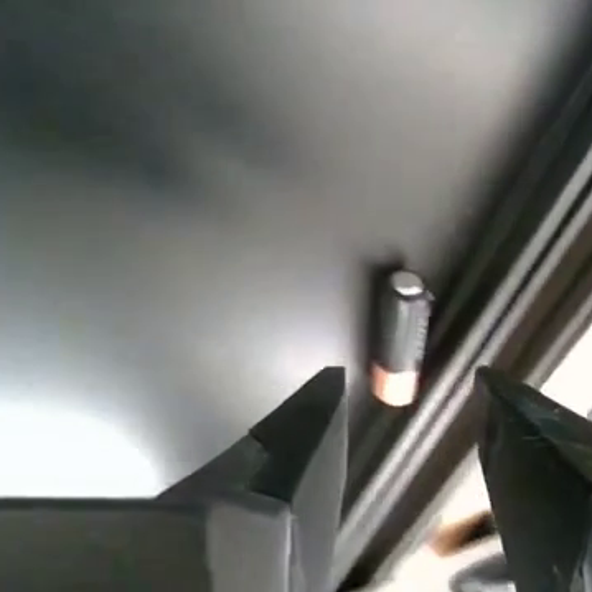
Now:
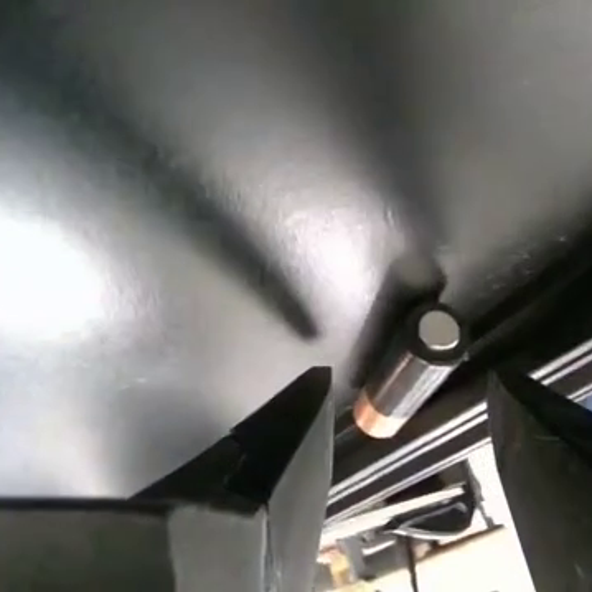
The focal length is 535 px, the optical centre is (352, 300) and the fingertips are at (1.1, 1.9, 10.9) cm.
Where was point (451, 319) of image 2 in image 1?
[412, 274]
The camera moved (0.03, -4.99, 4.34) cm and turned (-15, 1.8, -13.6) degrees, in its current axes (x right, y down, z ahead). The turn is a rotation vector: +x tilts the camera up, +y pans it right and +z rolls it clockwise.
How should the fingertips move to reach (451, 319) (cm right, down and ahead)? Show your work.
Match in image 1: (412, 274)
Lens distortion: small
With the camera's turn undone = (412, 274) rotated by (15, -1.8, 13.6) degrees = (419, 144)
Disparity in y = 144 - 319 = -175 px
Pixels from centre = 144 - 300 = -156 px
Depth = (focal length * move down - pixels from centre * move ahead) / disparity = (535 * (-4.99) - (-156) * 4.34) / (-175) = (-2669.65 - (-677.04)) / (-175) = -1992.61 / (-175) = 11.4 cm
Right of the camera = (x - centre x) * depth / focal length = (451 - 352) * 11.4 / 535 = 2.1 cm
Down from the camera = (y - centre y) * depth / focal length = (319 - 300) * 11.4 / 535 = 0.4 cm
From the fingertips = (right, down, depth) - fingertips = (2.1, 0.4, 11.4) - (1.1, 1.9, 10.9) = (1.0, -1.5, 0.5) cm
Is that point where the fingertips would close? maybe
